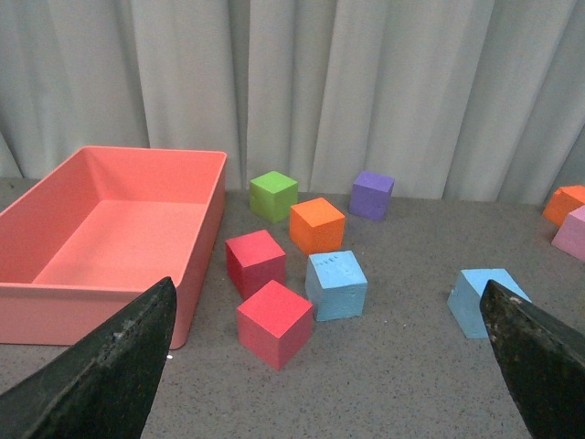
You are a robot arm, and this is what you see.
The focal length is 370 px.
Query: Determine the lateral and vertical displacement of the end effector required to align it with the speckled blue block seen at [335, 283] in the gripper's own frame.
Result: 4.1 centimeters to the right, then 20.6 centimeters down
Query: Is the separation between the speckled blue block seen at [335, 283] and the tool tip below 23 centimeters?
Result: No
